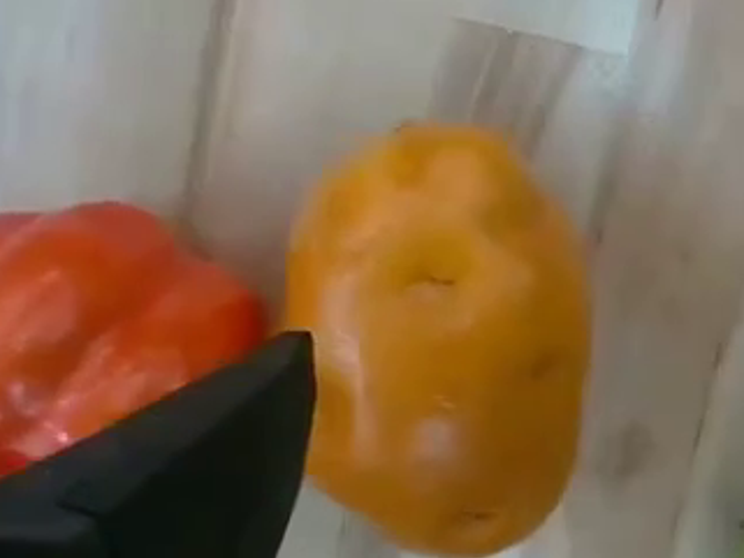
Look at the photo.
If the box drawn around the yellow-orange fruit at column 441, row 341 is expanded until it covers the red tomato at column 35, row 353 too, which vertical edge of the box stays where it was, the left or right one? Right.
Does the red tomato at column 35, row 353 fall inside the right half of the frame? No.
